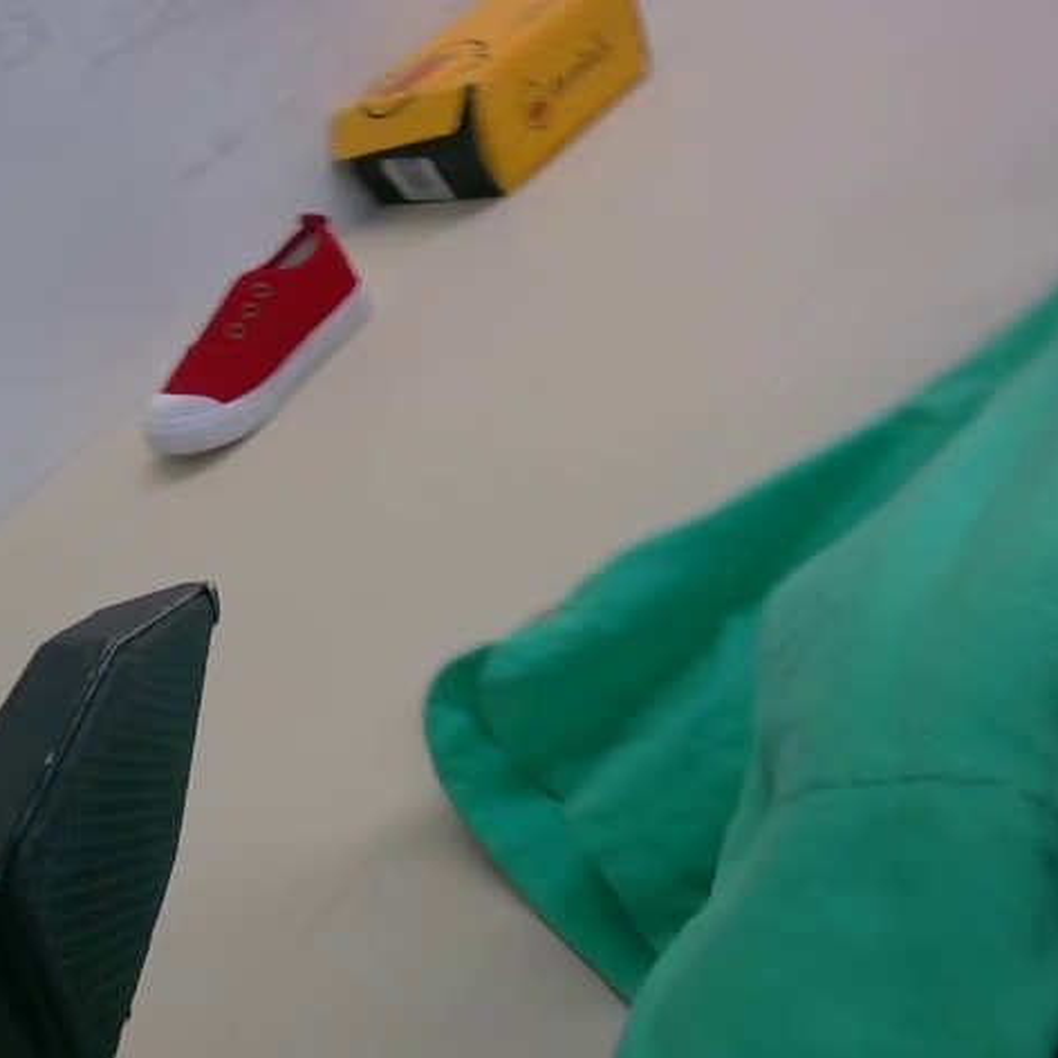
Question: What does the red shoe at <256, 341> measure across?
Answer: Around 2.6 inches.

Question: The red shoe at <256, 341> — real length?
Answer: Around 6.4 inches.

Question: Tell me the distance from the viewpoint to the red shoe at <256, 341>.
Answer: Around 19.6 inches.

